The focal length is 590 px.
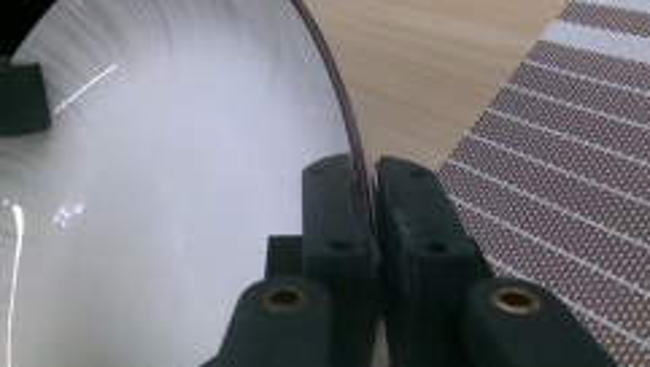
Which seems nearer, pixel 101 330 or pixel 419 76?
pixel 101 330

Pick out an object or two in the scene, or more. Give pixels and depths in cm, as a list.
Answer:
- plate (146,198): 18.5 cm

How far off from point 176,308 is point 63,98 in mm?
82

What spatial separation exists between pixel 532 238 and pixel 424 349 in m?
0.118

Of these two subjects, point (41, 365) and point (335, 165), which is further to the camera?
point (41, 365)

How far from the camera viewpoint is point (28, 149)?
0.664 feet

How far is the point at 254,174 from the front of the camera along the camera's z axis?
161 millimetres

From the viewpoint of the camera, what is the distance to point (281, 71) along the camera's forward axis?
0.477 ft

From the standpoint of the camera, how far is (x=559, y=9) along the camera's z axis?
235 millimetres

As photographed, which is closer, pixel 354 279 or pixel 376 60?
pixel 354 279

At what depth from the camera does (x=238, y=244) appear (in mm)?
164

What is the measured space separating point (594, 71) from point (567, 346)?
6.83 inches

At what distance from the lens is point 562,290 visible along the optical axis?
0.563 feet

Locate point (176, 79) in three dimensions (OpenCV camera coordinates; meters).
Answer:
(-0.045, -0.031, 0.175)

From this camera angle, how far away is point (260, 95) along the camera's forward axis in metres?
0.156

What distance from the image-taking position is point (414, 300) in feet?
0.256

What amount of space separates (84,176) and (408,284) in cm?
15.1

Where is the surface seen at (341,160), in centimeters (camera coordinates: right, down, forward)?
(0.3, -0.4, 11.0)
